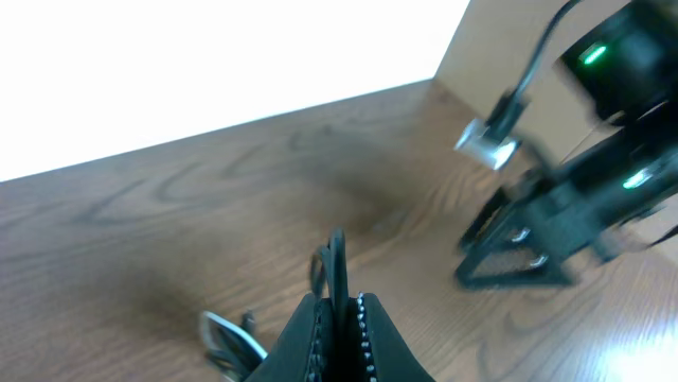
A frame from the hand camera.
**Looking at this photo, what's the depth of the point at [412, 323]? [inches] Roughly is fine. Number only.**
18

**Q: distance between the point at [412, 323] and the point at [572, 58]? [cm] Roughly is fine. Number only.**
36

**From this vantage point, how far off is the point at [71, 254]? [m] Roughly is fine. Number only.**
0.40

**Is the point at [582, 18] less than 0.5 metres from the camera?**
nope

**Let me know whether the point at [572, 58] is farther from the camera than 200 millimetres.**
yep

